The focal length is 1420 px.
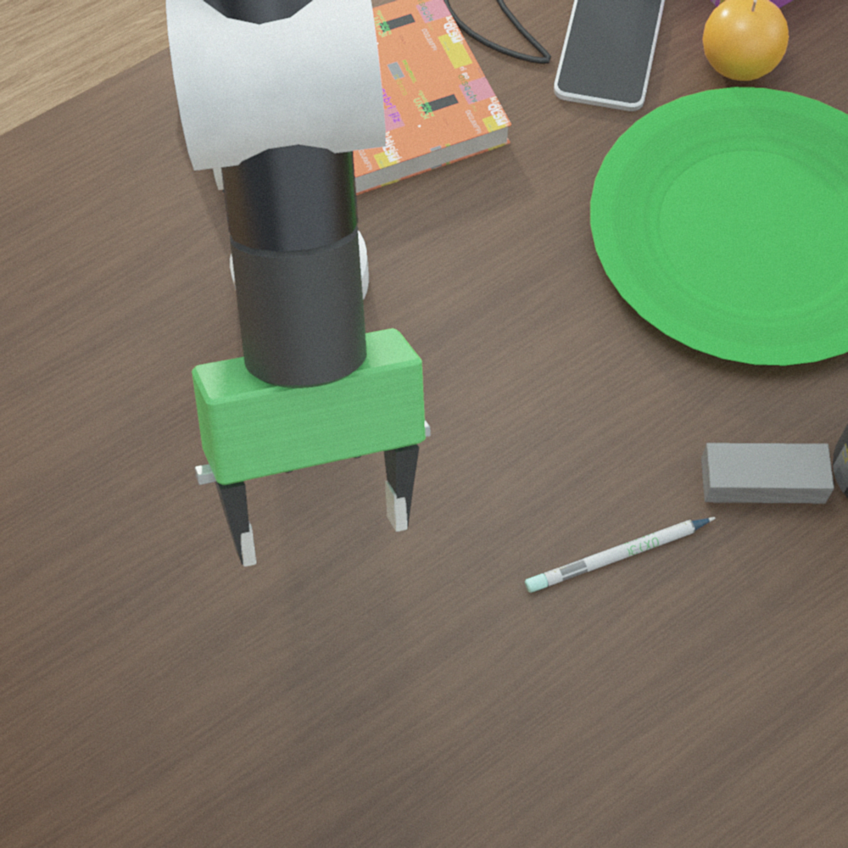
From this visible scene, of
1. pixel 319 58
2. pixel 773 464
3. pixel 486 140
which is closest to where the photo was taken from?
pixel 319 58

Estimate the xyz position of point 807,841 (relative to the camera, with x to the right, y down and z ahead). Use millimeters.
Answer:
(233, 253, 859)

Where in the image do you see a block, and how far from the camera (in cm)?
(767, 472), 94.5 cm

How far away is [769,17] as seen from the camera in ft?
3.550

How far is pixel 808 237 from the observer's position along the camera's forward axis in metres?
1.055

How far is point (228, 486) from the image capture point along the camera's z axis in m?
0.671

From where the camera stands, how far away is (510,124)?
1.084 metres

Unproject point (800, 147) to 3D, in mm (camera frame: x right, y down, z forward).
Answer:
(289, -213, 1088)

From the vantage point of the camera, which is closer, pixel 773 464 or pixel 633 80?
pixel 773 464

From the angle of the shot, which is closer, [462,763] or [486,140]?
[462,763]

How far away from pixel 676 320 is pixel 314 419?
43.0 cm

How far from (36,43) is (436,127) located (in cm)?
119.0

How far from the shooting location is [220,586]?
940 millimetres

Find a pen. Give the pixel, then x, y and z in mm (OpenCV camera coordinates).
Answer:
[614, 554], at (126, 86, 937)

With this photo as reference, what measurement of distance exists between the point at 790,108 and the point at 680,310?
0.680 feet

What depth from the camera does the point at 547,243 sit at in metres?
1.061

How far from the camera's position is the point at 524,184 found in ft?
3.562

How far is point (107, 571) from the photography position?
946mm

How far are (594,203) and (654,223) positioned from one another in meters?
0.048
